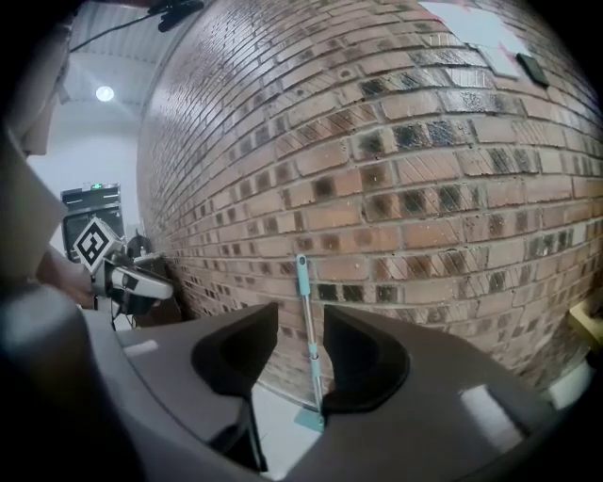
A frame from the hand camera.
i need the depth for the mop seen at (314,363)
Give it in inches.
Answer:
approximately 16.6 in
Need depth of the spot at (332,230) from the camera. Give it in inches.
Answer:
approximately 11.7 in
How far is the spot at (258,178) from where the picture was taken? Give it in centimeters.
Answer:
approximately 36.0 cm
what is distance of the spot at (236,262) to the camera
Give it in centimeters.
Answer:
approximately 48.3 cm
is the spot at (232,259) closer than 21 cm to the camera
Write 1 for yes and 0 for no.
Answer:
0
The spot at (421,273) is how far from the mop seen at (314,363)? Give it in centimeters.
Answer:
approximately 48.2 cm
